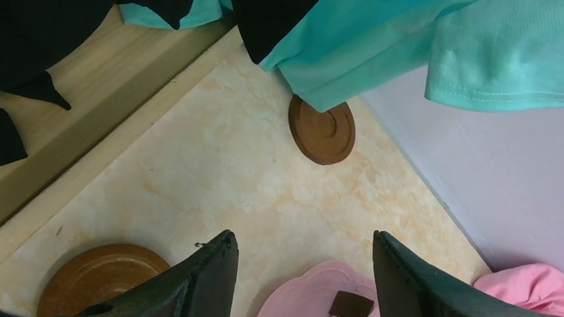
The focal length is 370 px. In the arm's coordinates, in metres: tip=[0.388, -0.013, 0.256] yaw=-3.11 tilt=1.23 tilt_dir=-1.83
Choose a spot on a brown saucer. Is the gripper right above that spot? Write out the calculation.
Brown saucer: pixel (107, 270)
Where the gripper would land: (140, 267)
Gap right in the image ≈ -0.025 m
Gap up in the image ≈ -0.003 m
Image right, in the arm's axes = (cos(yaw), sin(yaw)) = (cos(-3.11), sin(-3.11)) = (-1.000, -0.032)
Image up, in the arm's axes = (-sin(yaw), cos(yaw)) = (0.032, -1.000)
Move = gap right × image right + gap up × image up = -0.025 × (-1.000, -0.032) + (-0.003) × (0.032, -1.000) = (0.025, 0.004) m
Goal = tip + move = (0.388, -0.013) + (0.025, 0.004) = (0.413, -0.009) m
Distance to move = √(0.025² + 0.004²) = 0.025 m
Lined up (within 0.02 m)? 0.025 ≥ 0.02, so no
